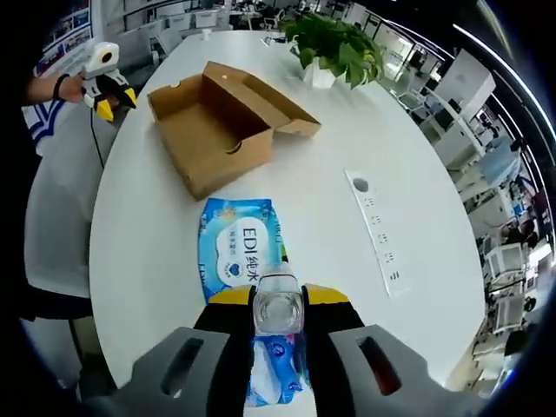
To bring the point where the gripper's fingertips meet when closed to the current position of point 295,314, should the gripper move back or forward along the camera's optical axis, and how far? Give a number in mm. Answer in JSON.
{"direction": "back", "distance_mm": 45}

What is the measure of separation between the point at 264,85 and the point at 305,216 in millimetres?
384

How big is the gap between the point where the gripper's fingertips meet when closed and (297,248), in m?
0.168

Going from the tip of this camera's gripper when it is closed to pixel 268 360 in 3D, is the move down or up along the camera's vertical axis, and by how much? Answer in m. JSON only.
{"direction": "down", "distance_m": 0.130}

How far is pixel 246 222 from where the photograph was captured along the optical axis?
0.852 ft

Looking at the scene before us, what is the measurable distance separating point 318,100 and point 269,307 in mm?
598

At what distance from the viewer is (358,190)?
0.371 metres

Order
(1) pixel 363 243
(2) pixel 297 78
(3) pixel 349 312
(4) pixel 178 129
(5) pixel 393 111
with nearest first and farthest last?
(3) pixel 349 312 → (1) pixel 363 243 → (4) pixel 178 129 → (2) pixel 297 78 → (5) pixel 393 111

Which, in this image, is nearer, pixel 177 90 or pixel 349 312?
pixel 349 312

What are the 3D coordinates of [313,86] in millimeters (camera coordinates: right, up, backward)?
(126, 435, -560)

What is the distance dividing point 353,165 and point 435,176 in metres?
0.408

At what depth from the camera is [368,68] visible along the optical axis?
417 mm

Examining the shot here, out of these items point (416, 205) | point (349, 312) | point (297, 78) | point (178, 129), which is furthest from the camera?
point (297, 78)

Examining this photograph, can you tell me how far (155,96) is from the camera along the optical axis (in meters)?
0.307

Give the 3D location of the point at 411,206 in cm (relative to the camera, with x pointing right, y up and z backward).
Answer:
(34.5, -0.2, -38.7)

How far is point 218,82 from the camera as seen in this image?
1.090 feet

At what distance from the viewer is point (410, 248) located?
1.088ft

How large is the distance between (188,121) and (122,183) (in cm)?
21.7

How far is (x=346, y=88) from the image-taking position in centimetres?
62.0

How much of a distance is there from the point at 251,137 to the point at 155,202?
0.684 ft

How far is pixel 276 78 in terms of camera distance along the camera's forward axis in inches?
21.49

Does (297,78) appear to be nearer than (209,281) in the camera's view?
No

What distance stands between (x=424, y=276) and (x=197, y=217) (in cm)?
50.0

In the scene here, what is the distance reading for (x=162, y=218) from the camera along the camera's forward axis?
272 millimetres

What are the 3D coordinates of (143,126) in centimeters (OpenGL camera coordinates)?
(-36.0, 21.1, -35.6)

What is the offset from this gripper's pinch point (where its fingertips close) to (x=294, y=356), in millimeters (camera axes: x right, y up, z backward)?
(8, -135, -44)

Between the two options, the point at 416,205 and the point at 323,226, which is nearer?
the point at 323,226
